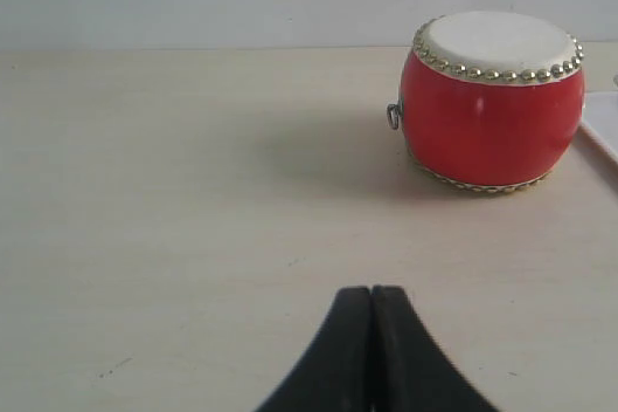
If the drum near <487, 110> must leave the photo by the nearest side, which way does it travel, left or right?
1. left
2. right

2. right

Which way should the drum near <487, 110> slide to get farther from the centre of the photo, left or right?
1. right
2. left

1. right

